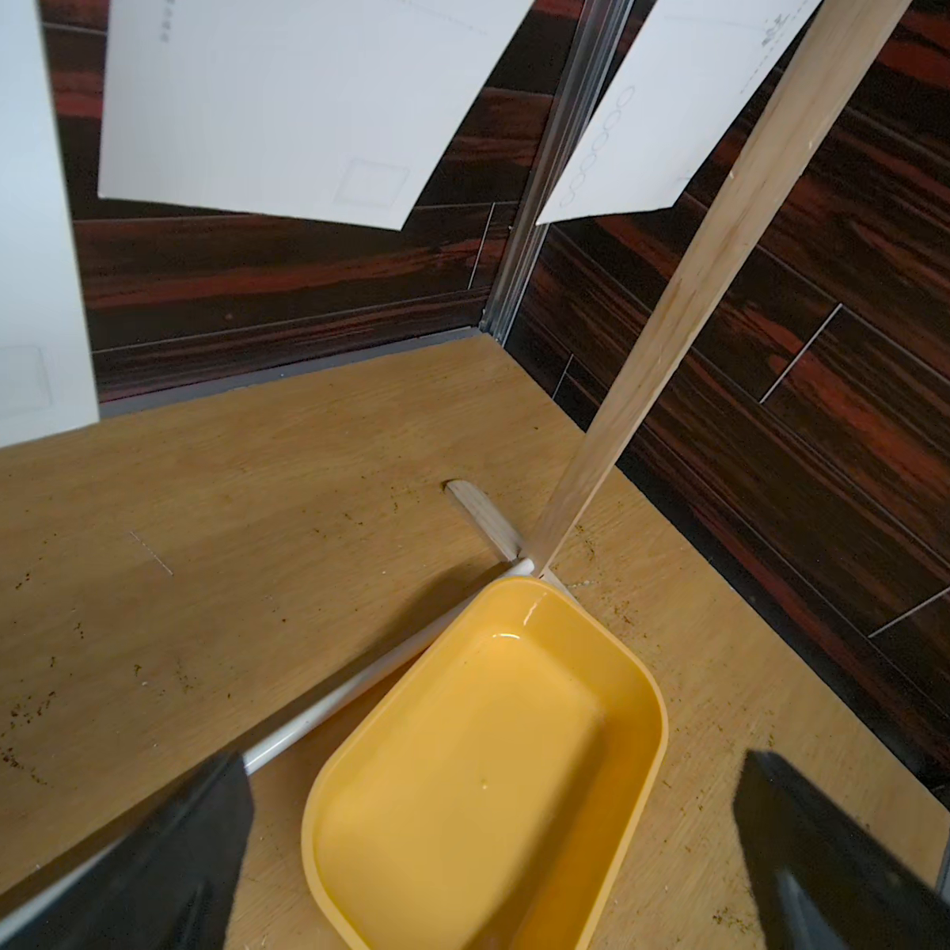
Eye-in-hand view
Query: How far forward is the yellow tray at x=657, y=716, measured from the fingertips along where the gripper points? Measure in meters.
Result: 0.213 metres
Query: Relative to the gripper, is the yellow tray at x=657, y=716 on the left? Return a boolean.
Result: false
Query: Work out how far left or right the white rod at x=361, y=685 is from the claw. Measure in meters.
Result: 0.088 metres to the left
Query: depth from camera for the white rod at x=361, y=685
Measure in meters.
Result: 0.383 metres
